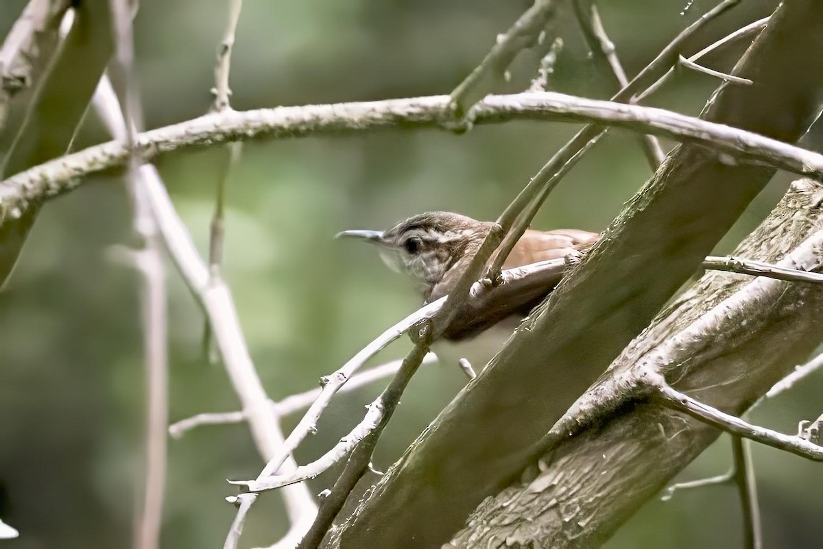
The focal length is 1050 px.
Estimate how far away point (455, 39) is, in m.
0.373
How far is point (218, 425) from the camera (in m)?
0.456
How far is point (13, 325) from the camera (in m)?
0.468
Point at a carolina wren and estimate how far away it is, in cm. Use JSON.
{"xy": [451, 258], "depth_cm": 36.2}
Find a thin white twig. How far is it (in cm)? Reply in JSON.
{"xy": [361, 360], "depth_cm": 31.1}
